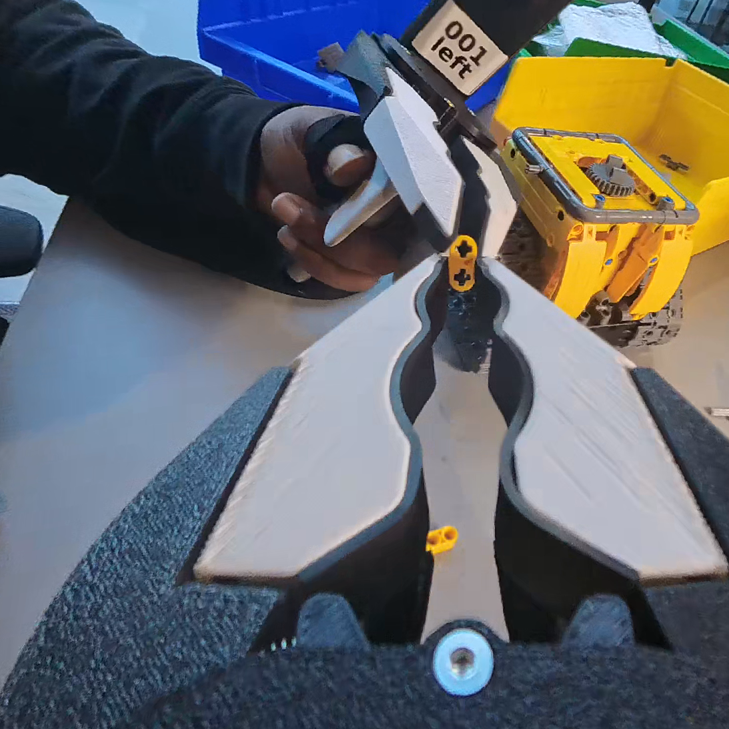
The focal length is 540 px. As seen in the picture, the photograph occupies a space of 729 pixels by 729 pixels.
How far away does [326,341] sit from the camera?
105 mm

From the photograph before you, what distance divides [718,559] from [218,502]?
64mm

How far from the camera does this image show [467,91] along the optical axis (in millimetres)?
262

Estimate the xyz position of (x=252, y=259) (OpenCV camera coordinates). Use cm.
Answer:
(-6.6, -6.9, 35.4)

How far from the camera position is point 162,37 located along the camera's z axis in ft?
7.351

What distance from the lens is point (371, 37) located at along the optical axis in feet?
0.756

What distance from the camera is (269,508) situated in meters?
0.076

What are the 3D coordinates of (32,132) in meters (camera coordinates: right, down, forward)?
(-0.187, -0.138, 0.346)

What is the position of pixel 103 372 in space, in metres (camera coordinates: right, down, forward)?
(-0.123, 0.001, 0.297)

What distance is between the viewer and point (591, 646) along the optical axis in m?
0.052

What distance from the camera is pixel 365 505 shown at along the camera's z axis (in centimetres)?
7.4

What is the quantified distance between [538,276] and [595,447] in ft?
0.802

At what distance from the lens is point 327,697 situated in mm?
54

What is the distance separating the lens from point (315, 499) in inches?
3.00
